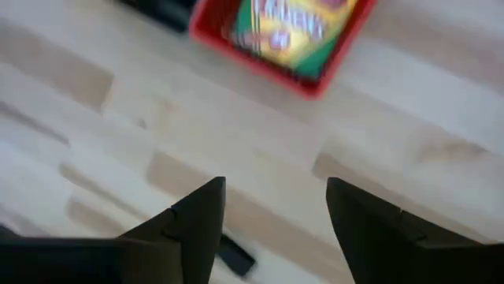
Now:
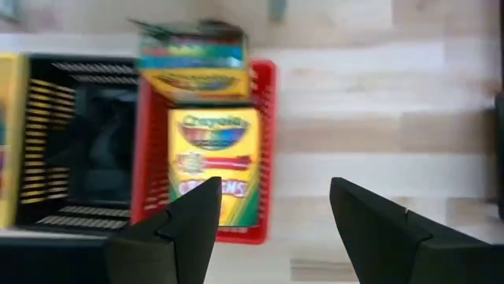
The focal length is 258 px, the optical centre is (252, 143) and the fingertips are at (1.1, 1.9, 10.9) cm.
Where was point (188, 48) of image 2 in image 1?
out of view
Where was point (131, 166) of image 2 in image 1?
out of view
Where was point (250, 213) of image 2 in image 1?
[315, 60]
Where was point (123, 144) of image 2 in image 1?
out of view
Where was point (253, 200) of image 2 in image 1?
[324, 48]
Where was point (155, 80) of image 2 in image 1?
out of view
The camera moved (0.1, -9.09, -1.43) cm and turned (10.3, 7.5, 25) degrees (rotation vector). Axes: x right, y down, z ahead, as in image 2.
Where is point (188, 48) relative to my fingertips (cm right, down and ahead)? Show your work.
In image 1: out of view, so can't triangulate
Estimated depth ≈ 16.9 cm
Right of the camera = (x - centre x) × depth / focal length = (188 - 252) × 16.9 / 258 = -4.2 cm
Down from the camera = (y - centre y) × depth / focal length = (48 - 143) × 16.9 / 258 = -6.2 cm
Offset = (right, down, depth) - fingertips = (-4.2, -6.2, 16.9) - (1.1, 1.9, 10.9) = (-5.3, -8.1, 6.0) cm
Is that point where the fingertips would close? no
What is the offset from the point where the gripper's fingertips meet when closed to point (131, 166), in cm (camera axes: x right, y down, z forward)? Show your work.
In image 1: out of view, so can't triangulate
Estimated depth ≈ 25.4 cm
Right of the camera = (x - centre x) × depth / focal length = (131 - 252) × 25.4 / 258 = -11.9 cm
Down from the camera = (y - centre y) × depth / focal length = (166 - 143) × 25.4 / 258 = 2.3 cm
Offset = (right, down, depth) - fingertips = (-11.9, 2.3, 25.4) - (1.1, 1.9, 10.9) = (-13.0, 0.4, 14.5) cm
Is that point where the fingertips would close? no
